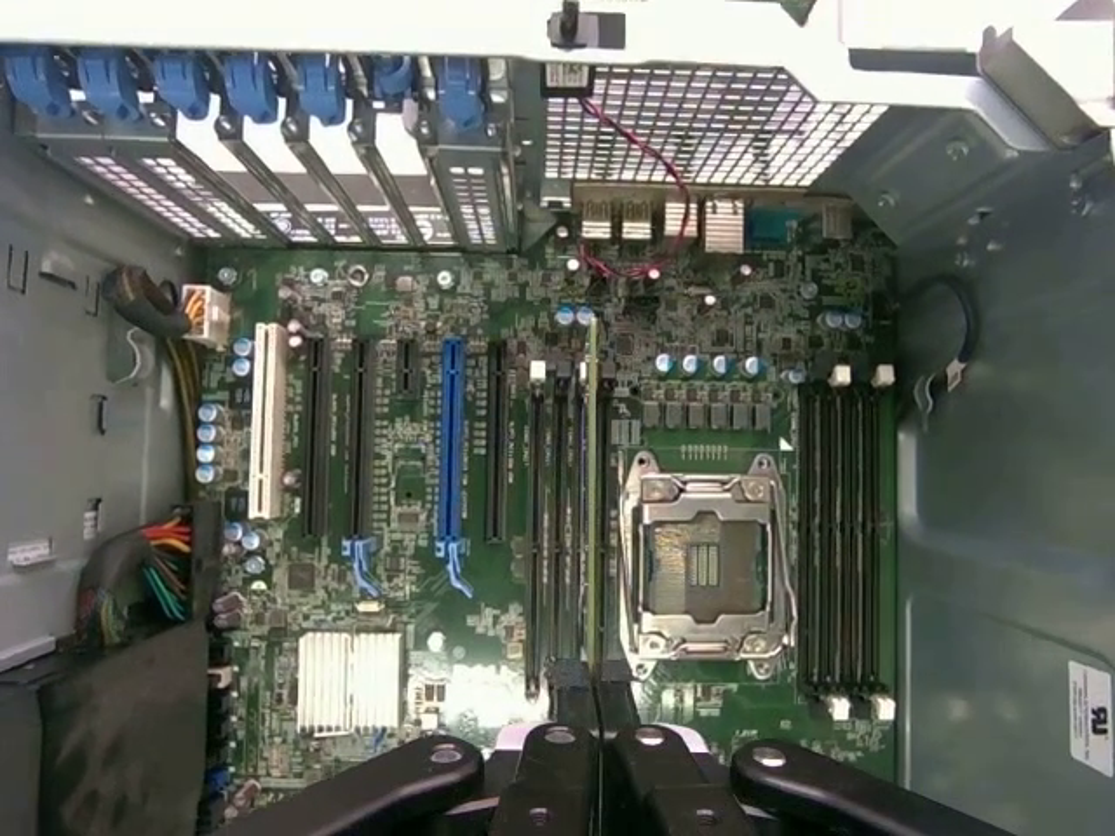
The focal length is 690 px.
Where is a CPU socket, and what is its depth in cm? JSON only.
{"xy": [706, 593], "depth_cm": 31.1}
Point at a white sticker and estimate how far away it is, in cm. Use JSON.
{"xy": [1086, 704], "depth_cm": 20.9}
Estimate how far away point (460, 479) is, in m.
0.310
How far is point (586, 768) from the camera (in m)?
0.090
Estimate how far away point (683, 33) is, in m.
0.172
